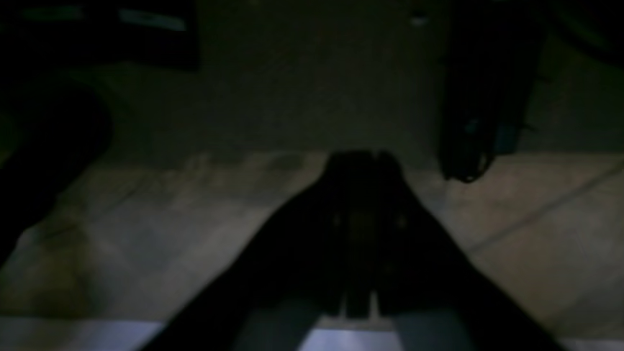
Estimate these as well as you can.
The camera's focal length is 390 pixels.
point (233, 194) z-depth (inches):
27.6
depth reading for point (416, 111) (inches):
22.1
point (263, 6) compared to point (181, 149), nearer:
point (263, 6)
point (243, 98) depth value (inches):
23.2
